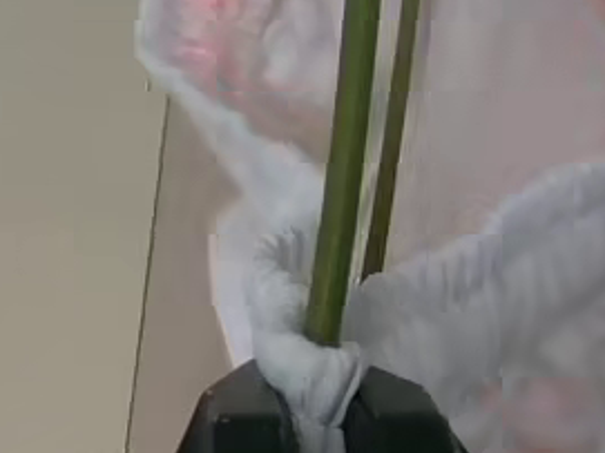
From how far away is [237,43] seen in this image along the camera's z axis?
0.429 ft

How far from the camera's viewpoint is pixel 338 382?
0.079 meters

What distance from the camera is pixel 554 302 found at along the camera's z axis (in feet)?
0.344

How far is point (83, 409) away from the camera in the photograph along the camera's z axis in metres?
0.316

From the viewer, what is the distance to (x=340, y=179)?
0.301 ft

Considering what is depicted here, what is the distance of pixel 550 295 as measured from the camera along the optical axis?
10.4cm

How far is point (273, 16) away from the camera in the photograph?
0.133 m

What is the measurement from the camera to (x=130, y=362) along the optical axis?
1.043ft

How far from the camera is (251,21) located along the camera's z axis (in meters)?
0.132
